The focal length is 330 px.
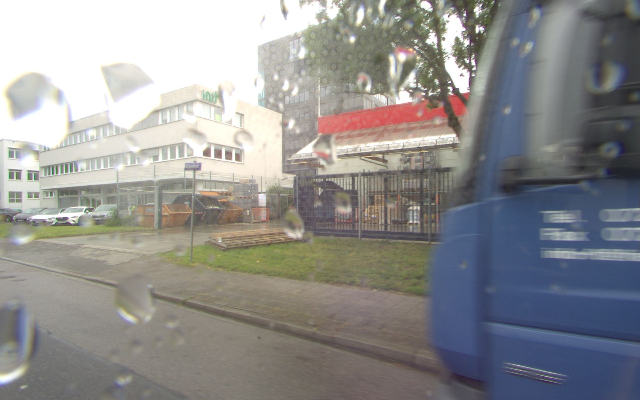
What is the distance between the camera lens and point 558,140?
106cm

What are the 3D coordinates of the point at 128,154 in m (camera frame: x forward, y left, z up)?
(38.46, 22.57, 5.79)

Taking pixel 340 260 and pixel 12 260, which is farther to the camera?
pixel 12 260

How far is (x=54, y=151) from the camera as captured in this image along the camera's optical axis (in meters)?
47.2

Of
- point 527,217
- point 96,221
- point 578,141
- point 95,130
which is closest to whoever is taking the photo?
point 527,217

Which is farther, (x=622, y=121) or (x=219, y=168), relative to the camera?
(x=219, y=168)

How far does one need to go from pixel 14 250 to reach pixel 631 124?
17530mm

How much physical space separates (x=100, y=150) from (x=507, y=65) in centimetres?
4810

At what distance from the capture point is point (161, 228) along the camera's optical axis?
1924 cm

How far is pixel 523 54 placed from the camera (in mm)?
1065

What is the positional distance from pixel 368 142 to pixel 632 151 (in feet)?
82.8

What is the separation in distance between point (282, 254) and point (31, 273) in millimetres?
6232

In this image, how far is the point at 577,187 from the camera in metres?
1.10

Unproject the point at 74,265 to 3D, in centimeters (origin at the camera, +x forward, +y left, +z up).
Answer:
(927, 696, -160)

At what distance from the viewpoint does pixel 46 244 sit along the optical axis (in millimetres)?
13630

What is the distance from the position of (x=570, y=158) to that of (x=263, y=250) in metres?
9.53

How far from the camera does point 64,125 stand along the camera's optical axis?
1788 inches

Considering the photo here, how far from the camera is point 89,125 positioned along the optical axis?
41728 millimetres

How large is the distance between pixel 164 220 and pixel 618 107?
854 inches

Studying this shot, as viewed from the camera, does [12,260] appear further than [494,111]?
Yes

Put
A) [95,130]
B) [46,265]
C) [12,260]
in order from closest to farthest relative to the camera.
[46,265] < [12,260] < [95,130]

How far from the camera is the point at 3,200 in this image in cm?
5704

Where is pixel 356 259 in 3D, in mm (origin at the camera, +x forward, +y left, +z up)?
(8730, -968, -1376)
